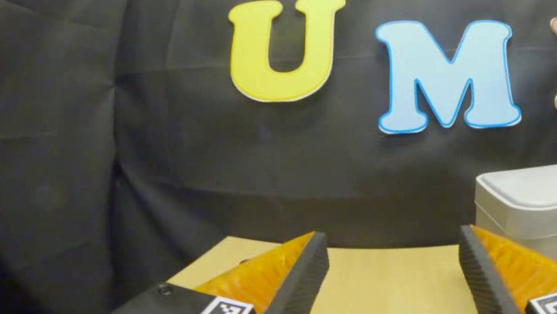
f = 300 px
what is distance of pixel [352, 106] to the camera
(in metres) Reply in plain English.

Measured from the camera, pixel [352, 106] is 0.552 metres away.

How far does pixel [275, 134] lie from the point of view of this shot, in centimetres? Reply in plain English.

Pixel [275, 134] has a depth from the camera of 62.1 centimetres.

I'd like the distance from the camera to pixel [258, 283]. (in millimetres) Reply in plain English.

Looking through the camera, pixel [258, 283] is about 109 millimetres away.

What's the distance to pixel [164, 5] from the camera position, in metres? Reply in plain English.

Seen from the camera, pixel [164, 5] lies at a depth of 0.703 metres.

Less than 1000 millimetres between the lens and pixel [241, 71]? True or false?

True

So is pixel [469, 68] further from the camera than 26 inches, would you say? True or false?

False

